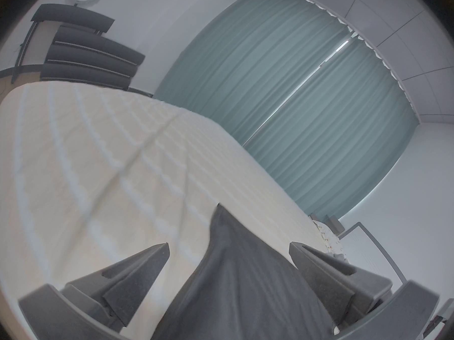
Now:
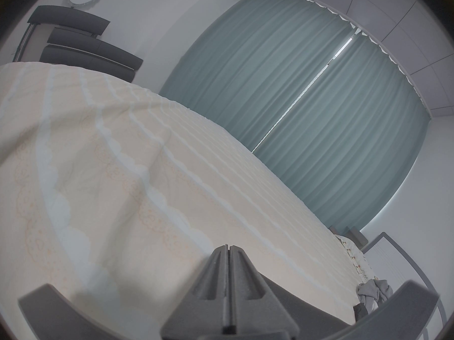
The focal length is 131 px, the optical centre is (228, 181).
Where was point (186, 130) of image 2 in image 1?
[194, 136]
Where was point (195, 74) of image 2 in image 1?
[194, 69]
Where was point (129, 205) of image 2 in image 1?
[185, 177]
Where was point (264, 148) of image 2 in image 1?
[255, 141]
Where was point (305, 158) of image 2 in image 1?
[291, 152]
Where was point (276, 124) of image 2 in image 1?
[266, 120]
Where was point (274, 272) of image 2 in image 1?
[237, 210]
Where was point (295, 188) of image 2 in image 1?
[281, 177]
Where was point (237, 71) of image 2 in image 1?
[234, 69]
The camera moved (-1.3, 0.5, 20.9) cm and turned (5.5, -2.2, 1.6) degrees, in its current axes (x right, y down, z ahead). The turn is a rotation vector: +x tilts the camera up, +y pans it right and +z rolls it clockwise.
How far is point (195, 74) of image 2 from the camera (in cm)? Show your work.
In image 1: (194, 69)
Lens distortion: too large to triangulate
Depth ≈ 136.4 cm
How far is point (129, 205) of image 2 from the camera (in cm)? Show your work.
In image 1: (185, 177)
Lens distortion: too large to triangulate
Depth ≈ 8.0 cm
